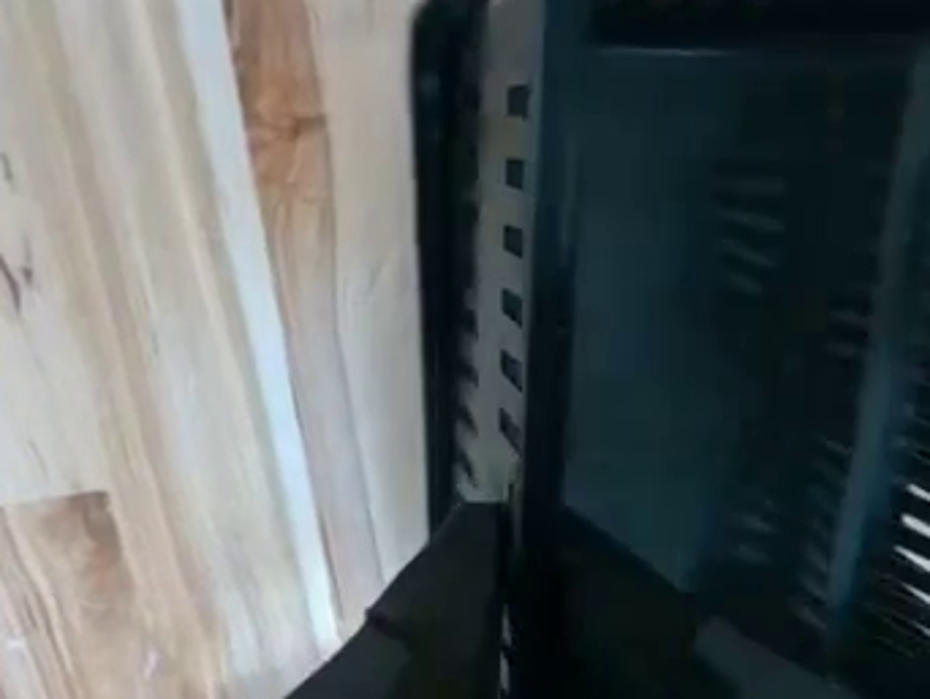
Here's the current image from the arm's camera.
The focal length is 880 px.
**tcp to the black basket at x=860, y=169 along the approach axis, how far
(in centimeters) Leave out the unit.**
9.4

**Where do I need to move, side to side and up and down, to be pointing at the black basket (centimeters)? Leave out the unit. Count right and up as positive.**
7.8, 3.7

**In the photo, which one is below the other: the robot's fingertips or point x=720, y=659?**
point x=720, y=659

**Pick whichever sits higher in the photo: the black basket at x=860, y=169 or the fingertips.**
the black basket at x=860, y=169

